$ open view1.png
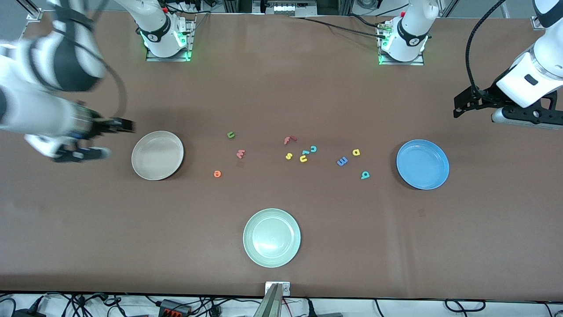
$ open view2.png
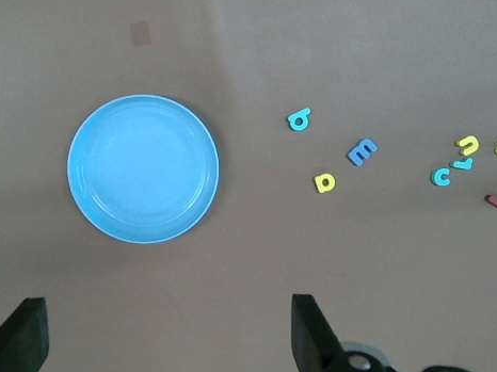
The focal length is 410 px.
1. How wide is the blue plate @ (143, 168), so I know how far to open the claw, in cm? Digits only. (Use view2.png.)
19.9
